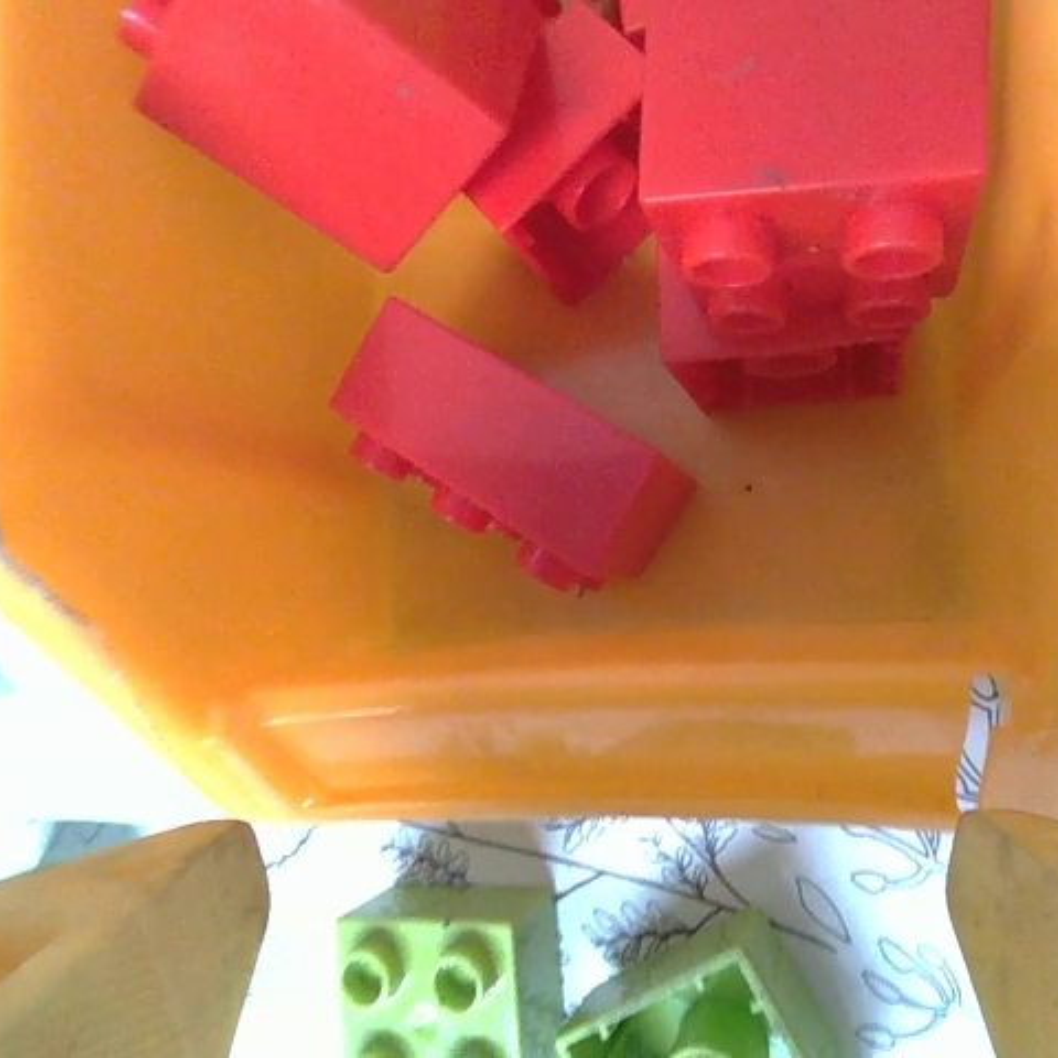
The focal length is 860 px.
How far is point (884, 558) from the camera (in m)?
0.133
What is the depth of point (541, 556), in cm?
11.9
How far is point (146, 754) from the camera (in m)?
0.112
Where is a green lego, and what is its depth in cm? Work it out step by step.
Pixel: (450, 970)
Opposite edges: (342, 972), (558, 972)
Span in the image = 558 - 342 = 216 px
Physical span: about 3.5 cm
Depth = focal length * physical span / span in the image = 860 * 3.5 / 216 = 13.9 cm
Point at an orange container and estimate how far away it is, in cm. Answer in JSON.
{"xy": [234, 627], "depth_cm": 11.8}
